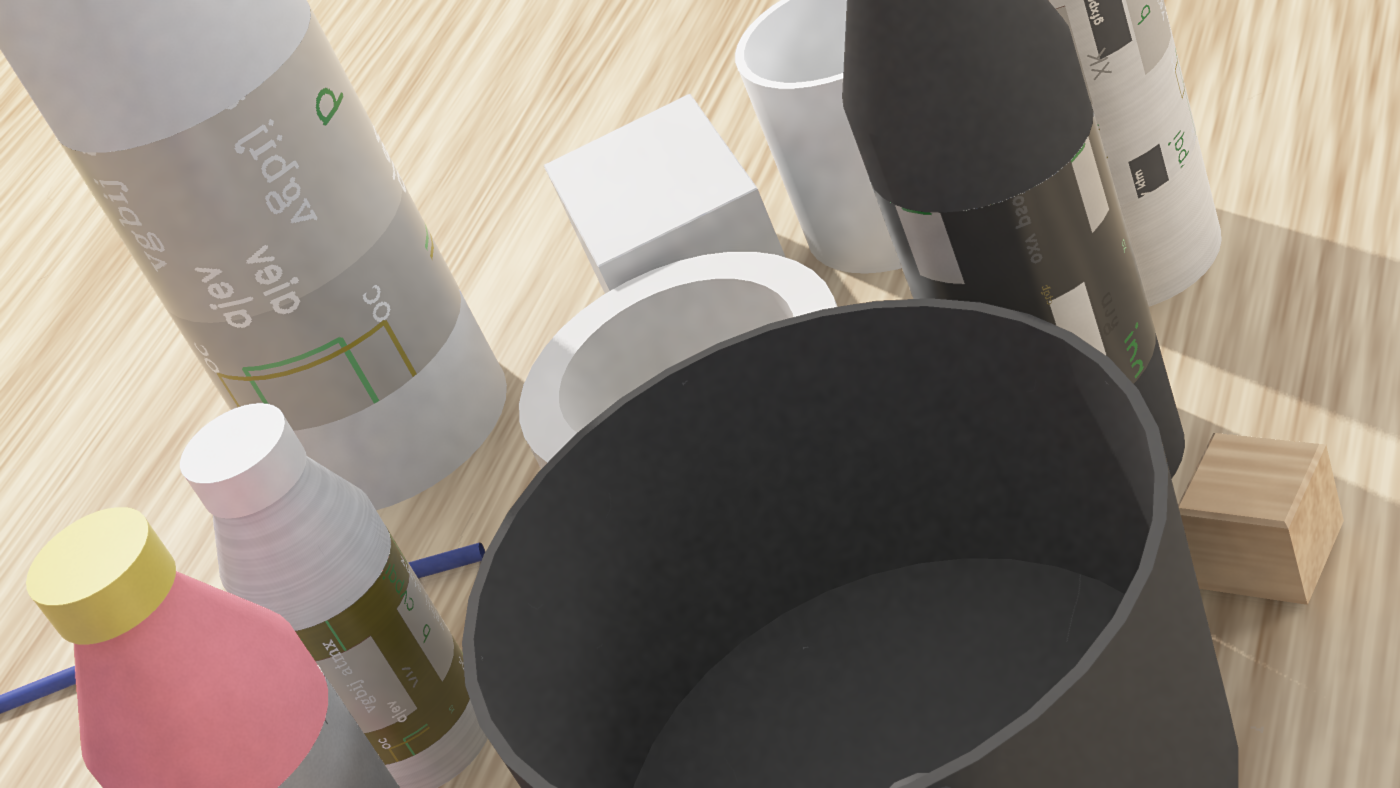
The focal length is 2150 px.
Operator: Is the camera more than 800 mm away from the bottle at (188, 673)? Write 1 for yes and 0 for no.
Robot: 0
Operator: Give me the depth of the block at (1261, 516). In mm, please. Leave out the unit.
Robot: 542
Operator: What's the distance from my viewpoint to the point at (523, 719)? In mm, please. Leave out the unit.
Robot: 526
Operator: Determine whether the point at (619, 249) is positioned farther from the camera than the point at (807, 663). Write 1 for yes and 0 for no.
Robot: 1
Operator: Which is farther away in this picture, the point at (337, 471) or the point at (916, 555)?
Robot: point at (337, 471)
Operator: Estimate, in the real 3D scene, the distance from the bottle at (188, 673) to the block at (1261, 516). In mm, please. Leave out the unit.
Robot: 265
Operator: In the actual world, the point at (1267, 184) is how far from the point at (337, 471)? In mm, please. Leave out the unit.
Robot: 318
